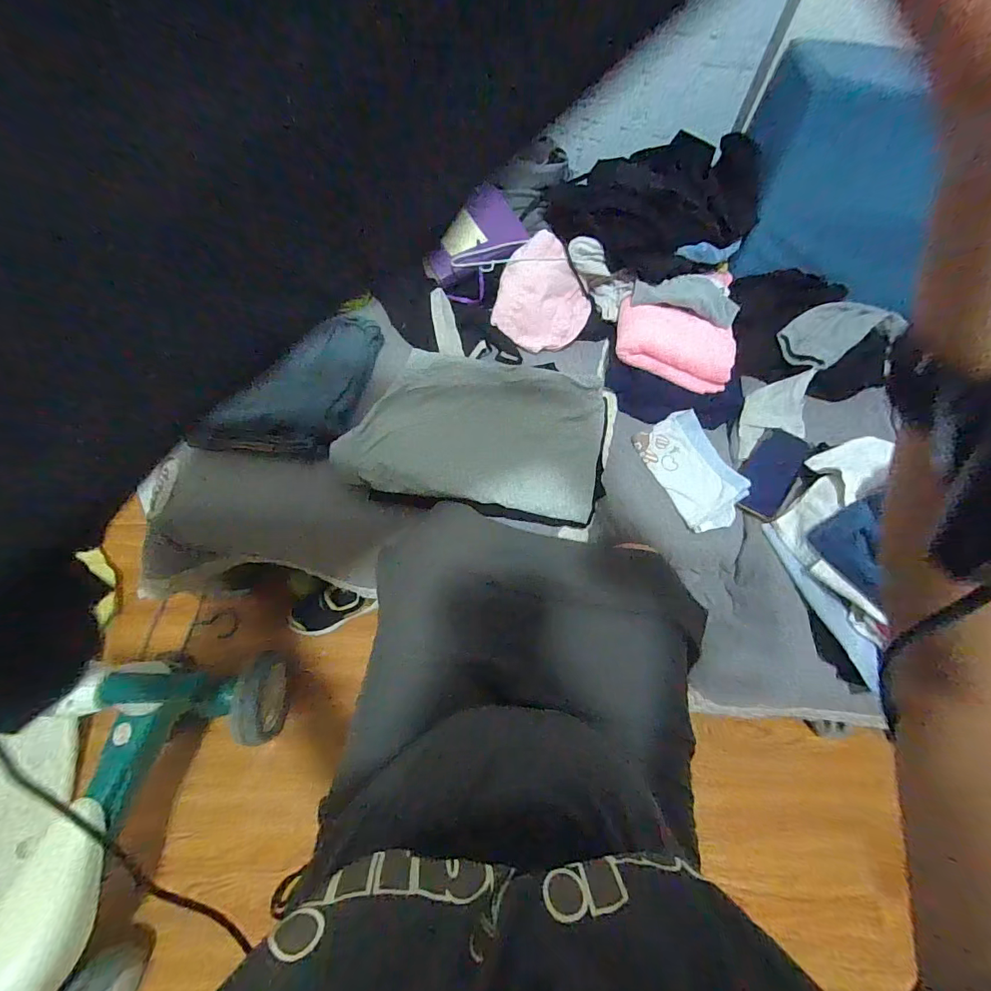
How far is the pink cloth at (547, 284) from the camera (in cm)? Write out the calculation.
Endpoints: (541, 230), (541, 352)
Actual span: about 20.5 cm
Span in the image = 352 - 230 = 122 px
Focal length: about 450 px
Depth = focal length * actual span / span in the image = 450 * 20.5 / 122 = 75.6 cm
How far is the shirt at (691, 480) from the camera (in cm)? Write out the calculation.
Endpoints: (660, 422), (731, 526)
Actual span: about 18.8 cm
Span in the image = sqrt((731 - 660)^2 + (526 - 422)^2) = 126 px
Depth = focal length * actual span / span in the image = 450 * 18.8 / 126 = 67.1 cm
